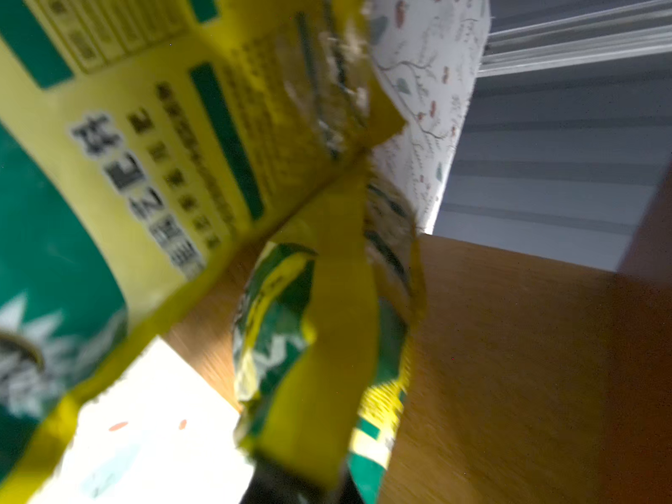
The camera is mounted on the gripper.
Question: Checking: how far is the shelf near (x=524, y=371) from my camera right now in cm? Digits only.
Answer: 22.7

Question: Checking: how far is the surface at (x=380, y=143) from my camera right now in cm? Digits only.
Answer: 13.4

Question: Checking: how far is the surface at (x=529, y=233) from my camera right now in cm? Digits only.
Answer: 41.1

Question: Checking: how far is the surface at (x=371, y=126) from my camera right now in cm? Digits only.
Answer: 12.8

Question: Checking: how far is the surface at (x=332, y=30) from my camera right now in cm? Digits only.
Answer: 10.0

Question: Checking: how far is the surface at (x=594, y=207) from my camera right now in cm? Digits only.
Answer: 38.5

